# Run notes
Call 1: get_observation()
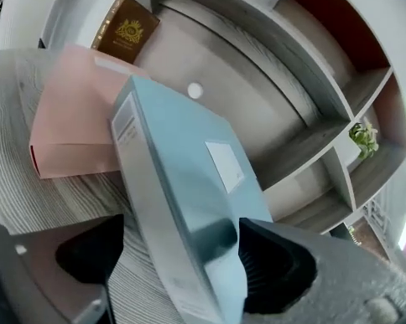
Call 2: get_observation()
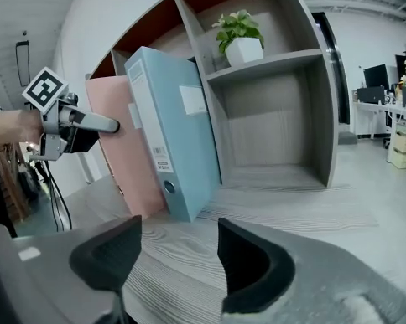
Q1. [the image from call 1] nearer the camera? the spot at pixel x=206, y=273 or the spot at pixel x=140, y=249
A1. The spot at pixel x=206, y=273.

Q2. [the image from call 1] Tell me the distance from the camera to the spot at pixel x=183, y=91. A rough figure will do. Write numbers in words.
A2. Three hundred sixty millimetres.

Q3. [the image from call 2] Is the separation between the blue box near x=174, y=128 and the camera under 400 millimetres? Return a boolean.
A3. True

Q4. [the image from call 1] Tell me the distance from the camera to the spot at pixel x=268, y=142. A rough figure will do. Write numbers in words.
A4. Three hundred sixty-seven millimetres.

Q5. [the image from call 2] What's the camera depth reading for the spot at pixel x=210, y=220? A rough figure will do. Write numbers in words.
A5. Two hundred thirty-eight millimetres.

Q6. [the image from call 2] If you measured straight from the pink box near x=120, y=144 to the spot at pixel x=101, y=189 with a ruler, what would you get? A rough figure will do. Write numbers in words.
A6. Four hundred twelve millimetres.

